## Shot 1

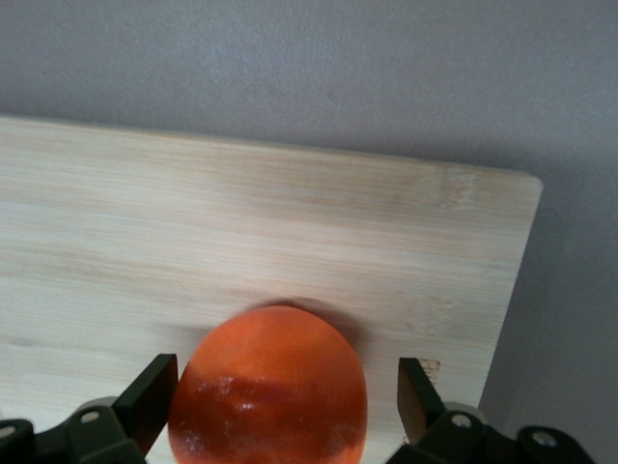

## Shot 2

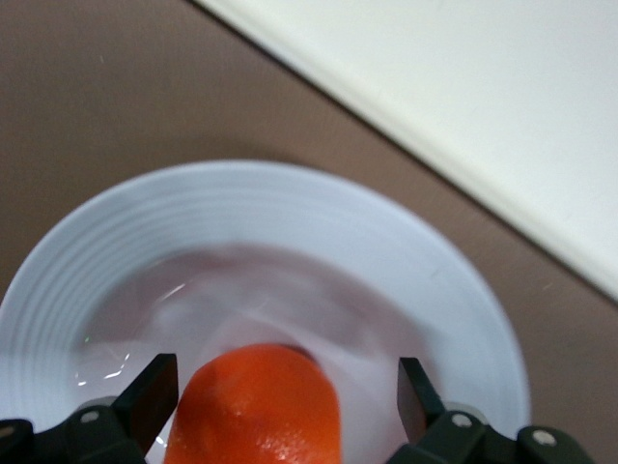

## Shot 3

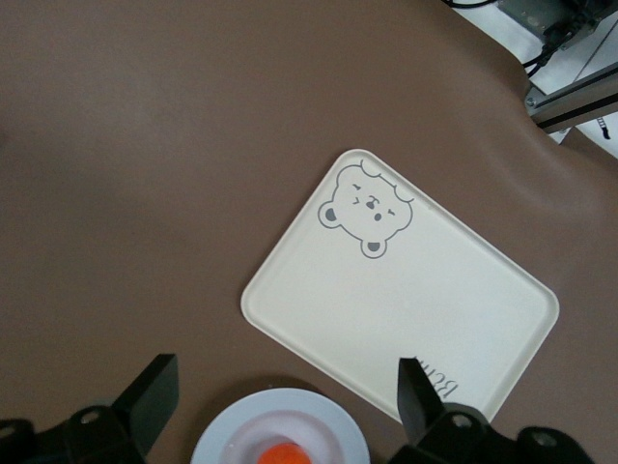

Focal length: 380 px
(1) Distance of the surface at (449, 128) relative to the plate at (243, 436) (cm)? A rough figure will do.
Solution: 48
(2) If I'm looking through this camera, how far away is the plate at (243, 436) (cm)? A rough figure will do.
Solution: 46
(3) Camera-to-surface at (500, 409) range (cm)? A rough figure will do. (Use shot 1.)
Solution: 19
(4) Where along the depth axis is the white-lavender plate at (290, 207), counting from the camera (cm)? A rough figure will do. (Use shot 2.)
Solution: 14
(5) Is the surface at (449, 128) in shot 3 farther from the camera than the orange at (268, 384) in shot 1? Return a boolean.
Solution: True
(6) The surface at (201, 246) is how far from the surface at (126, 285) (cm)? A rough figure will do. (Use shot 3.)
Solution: 10
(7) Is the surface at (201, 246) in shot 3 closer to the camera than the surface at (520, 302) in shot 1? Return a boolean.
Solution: False
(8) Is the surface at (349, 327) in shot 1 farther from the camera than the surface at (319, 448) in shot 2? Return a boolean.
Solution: True
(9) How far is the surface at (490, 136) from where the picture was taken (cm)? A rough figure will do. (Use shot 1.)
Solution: 15
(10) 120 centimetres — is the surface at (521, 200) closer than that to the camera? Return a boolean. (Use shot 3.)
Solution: True
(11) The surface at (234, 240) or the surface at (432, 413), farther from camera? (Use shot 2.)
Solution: surface at (234, 240)
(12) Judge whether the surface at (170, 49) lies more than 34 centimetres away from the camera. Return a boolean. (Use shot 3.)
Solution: True
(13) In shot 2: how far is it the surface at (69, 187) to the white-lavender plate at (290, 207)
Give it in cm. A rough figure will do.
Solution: 10
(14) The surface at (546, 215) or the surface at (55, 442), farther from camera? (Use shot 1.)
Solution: surface at (546, 215)
